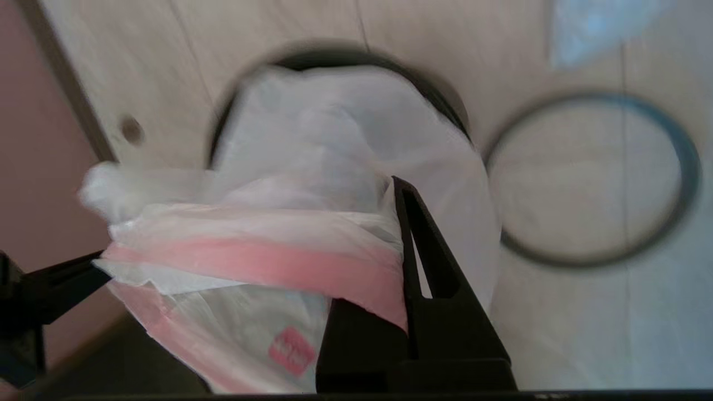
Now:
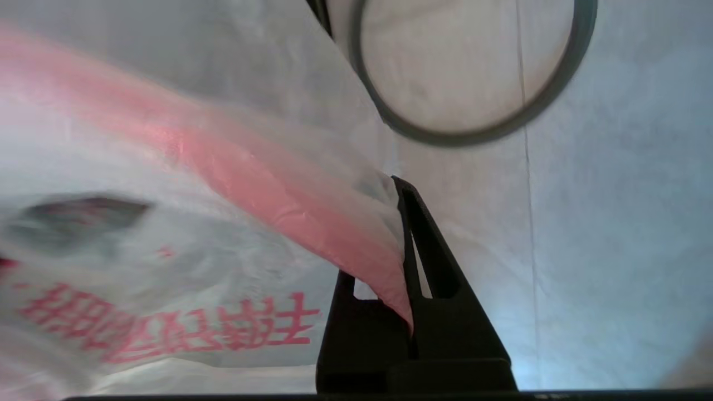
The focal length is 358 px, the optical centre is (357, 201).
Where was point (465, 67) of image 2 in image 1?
[572, 207]
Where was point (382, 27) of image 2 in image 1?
[505, 169]
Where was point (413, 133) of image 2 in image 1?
[519, 251]
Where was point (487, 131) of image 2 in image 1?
[588, 261]
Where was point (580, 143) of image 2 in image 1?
[686, 289]
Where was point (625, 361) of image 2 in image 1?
out of view
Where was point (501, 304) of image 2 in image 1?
out of view
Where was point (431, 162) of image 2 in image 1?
[533, 278]
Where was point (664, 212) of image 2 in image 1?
out of view
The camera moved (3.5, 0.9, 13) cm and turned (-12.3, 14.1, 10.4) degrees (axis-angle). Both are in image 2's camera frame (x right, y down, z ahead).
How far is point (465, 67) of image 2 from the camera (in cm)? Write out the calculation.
Match in image 1: (572, 207)
Lens distortion: small
Without the rotation = (572, 207) rotated by (12.3, -14.1, -10.4) degrees = (461, 104)
Shift in y = 104 - 67 = 37 px
Pixels from centre = 104 - 201 = -97 px
Depth = (focal length · move down - pixels from centre · move ahead) / shift = (358 · 0.9 - (-97) · 13) / 37 = (322.2 - (-1261)) / 37 = 1583.2 / 37 = 42.8 cm
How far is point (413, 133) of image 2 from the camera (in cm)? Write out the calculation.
Match in image 1: (519, 251)
Lens distortion: small
Without the rotation = (519, 251) rotated by (12.3, -14.1, -10.4) degrees = (421, 153)
Shift in y = 153 - 133 = 20 px
Pixels from centre = 153 - 201 = -48 px
Depth = (focal length · move down - pixels from centre · move ahead) / shift = (358 · 0.9 - (-48) · 13) / 20 = (322.2 - (-624)) / 20 = 946.2 / 20 = 47.3 cm
